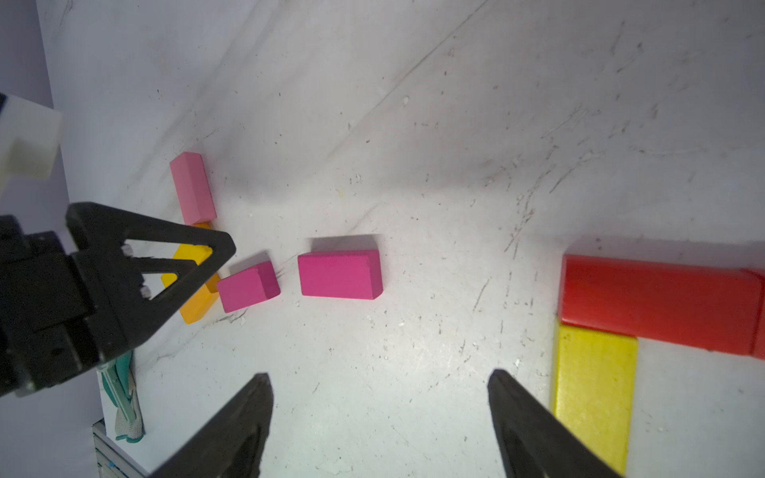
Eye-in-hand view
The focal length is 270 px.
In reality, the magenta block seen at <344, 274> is 3 cm wide.
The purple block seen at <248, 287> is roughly 3 cm across.
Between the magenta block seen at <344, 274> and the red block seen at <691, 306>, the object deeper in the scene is the magenta block.
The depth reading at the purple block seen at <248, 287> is 23 cm.
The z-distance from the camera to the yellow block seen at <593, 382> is 13 cm.
